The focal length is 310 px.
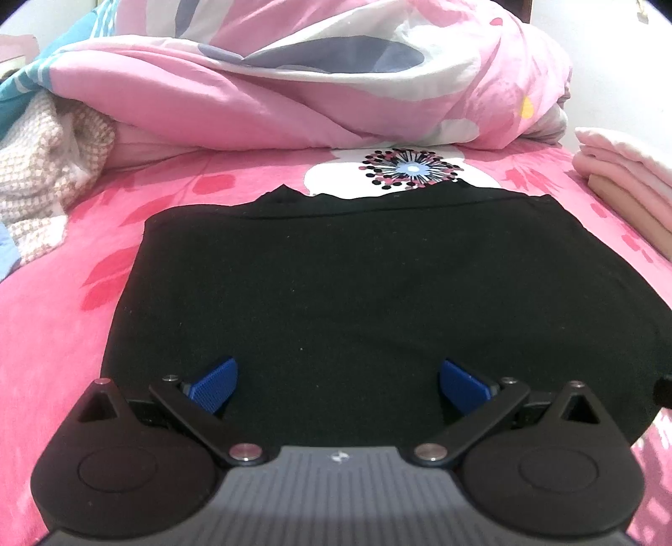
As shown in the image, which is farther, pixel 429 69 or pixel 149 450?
pixel 429 69

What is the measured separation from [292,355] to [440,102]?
0.338 m

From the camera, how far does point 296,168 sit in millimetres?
339

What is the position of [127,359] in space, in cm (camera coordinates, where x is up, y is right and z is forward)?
(-4.0, -11.3, 13.6)

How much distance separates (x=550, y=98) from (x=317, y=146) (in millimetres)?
540

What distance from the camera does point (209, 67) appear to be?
259 millimetres

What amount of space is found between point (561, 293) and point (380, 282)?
14.5cm

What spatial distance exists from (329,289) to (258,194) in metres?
0.156

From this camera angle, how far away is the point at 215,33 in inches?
9.86

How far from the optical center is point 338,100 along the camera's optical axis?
1.021 ft

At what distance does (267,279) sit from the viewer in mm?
193

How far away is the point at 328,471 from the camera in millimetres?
55

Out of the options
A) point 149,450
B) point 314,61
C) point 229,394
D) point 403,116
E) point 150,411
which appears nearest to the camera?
point 149,450

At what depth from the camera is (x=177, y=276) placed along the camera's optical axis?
18.8 centimetres

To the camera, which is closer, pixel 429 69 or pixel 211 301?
pixel 211 301

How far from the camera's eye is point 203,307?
0.171 metres

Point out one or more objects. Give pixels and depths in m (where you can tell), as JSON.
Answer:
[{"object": "beige knitted cloth", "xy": [41, 181]}, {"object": "black garment", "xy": [336, 272], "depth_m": 0.202}, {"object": "pink flowered bed cover", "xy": [54, 326]}, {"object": "bunched pink quilt", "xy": [336, 83], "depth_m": 0.289}]

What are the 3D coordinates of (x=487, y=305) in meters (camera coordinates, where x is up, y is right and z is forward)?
(-0.013, 0.096, 0.186)
